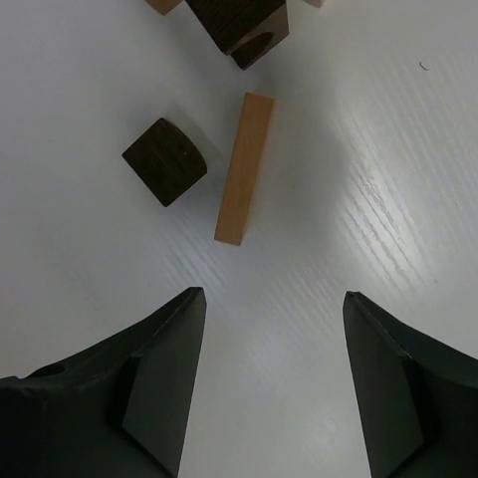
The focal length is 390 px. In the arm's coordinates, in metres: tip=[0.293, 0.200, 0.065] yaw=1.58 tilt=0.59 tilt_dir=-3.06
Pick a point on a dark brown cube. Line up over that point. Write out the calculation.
Dark brown cube: at (163, 156)
Going straight down, the gripper lands at: (278, 244)
Offset right in the picture ≈ -0.057 m
Offset up in the picture ≈ 0.051 m
Picture right, in the arm's axes = (cos(yaw), sin(yaw)) = (cos(1.58), sin(1.58)) = (-0.009, 1.000)
Picture up, in the arm's axes = (-sin(yaw), cos(yaw)) = (-1.000, -0.009)
Move = offset right · picture right + offset up · picture up = -0.057 · (-0.009, 1.000) + 0.051 · (-1.000, -0.009) = (-0.050, -0.057) m
Target = tip + move = (0.293, 0.200) + (-0.050, -0.057) = (0.243, 0.143) m
Length of the move = √((-0.050)² + (-0.057)²) = 0.076 m
Lined up to begin with (within 0.02 m)? 0.076 ≥ 0.02, so no
